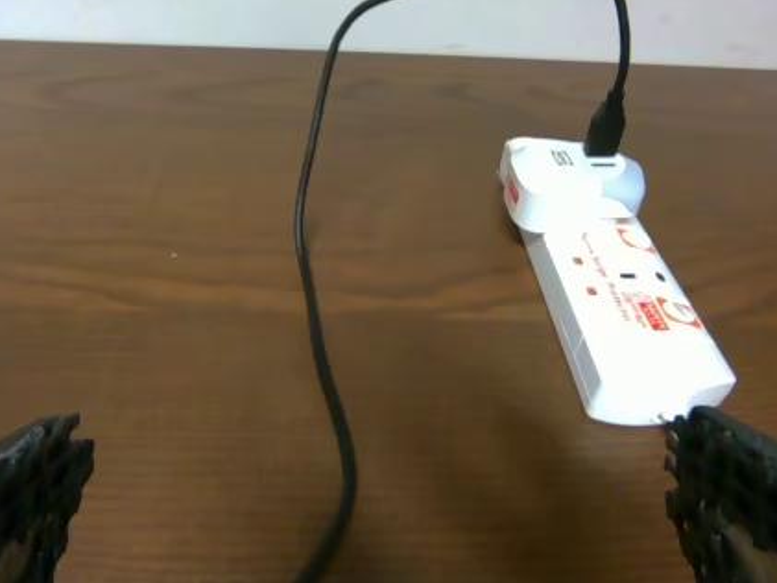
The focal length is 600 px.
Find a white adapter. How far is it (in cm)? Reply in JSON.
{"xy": [650, 368], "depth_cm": 25.3}
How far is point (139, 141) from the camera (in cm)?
43.9
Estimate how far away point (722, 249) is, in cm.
36.3
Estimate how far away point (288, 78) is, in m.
0.529
